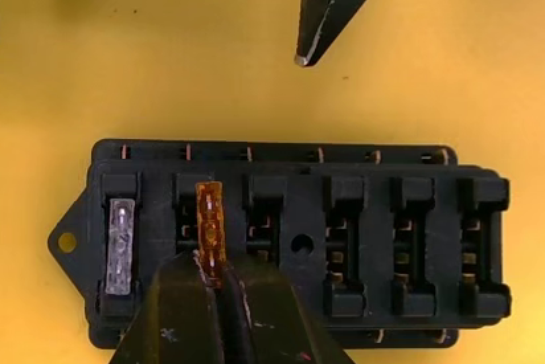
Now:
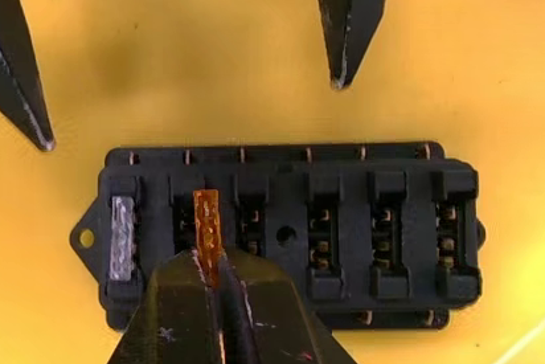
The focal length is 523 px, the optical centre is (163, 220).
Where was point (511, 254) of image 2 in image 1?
hidden
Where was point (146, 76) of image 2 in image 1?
[111, 11]
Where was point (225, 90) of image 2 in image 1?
[196, 56]
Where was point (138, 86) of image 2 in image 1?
[98, 20]
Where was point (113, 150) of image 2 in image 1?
moved
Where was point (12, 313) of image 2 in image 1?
out of view
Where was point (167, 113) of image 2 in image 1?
[123, 60]
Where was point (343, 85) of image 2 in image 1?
moved
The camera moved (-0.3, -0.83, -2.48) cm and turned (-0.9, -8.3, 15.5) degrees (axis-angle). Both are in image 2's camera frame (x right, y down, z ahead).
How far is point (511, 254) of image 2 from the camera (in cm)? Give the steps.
Match in image 1: hidden, so can't triangulate
Depth by eye ≈ 14.4 cm
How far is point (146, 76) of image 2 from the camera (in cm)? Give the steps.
Match in image 1: (111, 11)
Lens distortion: small
With the camera's turn undone = (111, 11) rotated by (0.9, 8.3, -15.5) degrees = (131, 15)
Disparity in y = 15 - 76 = -61 px
Pixels from centre = 15 - 220 = -205 px
Depth = (focal length * move down - pixels from centre * move ahead) / disparity = (523 * (-0.83) - (-205) * (-2.48)) / (-61) = (-434.09 - 508.4) / (-61) = -942.49 / (-61) = 15.5 cm
